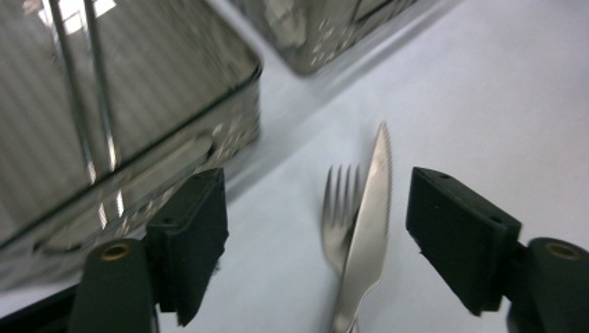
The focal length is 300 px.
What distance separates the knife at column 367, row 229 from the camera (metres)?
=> 0.182 metres
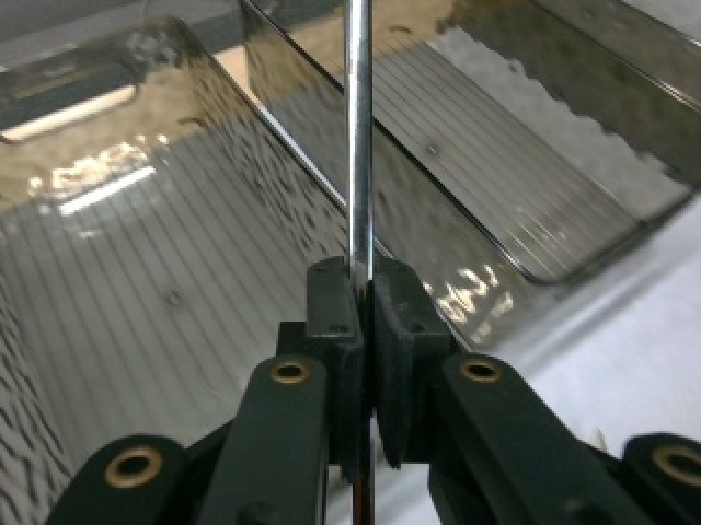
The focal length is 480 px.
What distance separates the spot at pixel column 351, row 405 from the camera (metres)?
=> 0.079 metres
